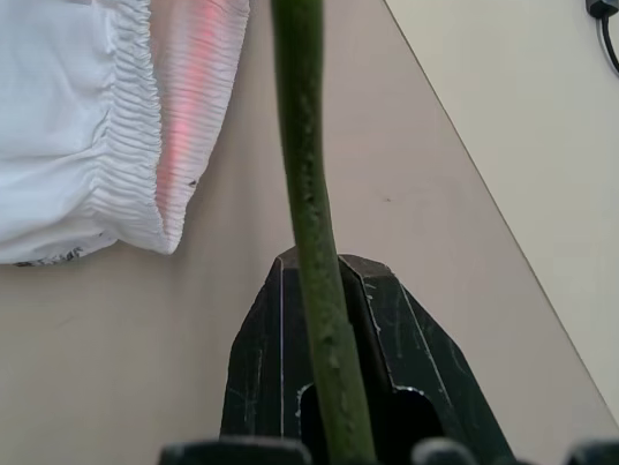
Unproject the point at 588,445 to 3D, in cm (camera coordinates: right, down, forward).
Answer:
(3.0, 2.3, 5.1)

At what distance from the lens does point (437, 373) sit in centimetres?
6.3

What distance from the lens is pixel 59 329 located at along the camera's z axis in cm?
17.5

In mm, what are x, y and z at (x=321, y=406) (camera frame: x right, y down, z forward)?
(1, 23, 59)

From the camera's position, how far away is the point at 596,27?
0.429 meters

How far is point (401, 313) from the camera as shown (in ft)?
0.227

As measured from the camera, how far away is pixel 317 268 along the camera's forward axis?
6.7 cm

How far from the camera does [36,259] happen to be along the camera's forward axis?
172 mm

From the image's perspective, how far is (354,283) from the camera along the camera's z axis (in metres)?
0.073

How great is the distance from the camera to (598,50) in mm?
424

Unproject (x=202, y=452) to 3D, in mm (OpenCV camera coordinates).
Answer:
(-11, 23, 46)

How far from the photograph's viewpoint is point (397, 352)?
6.3cm
